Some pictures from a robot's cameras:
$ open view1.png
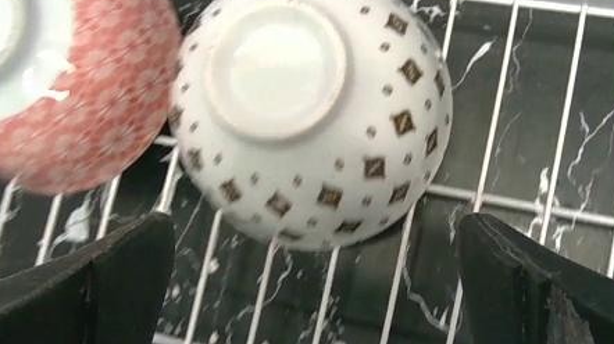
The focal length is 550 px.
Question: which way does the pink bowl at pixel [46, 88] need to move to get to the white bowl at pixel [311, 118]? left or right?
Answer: Right

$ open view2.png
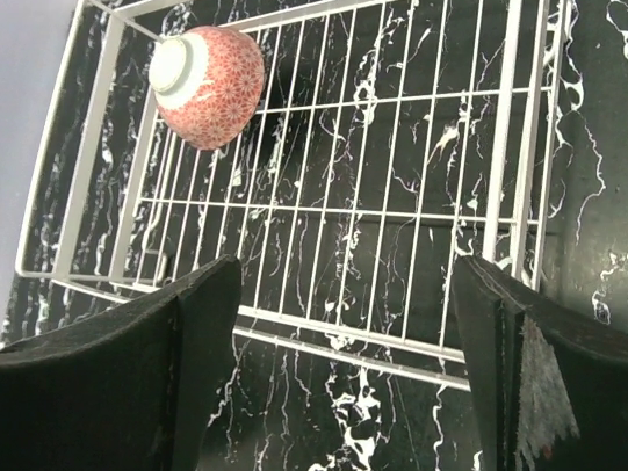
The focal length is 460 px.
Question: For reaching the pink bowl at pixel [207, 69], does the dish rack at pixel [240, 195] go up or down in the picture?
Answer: Up

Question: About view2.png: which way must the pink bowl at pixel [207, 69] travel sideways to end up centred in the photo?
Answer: Right

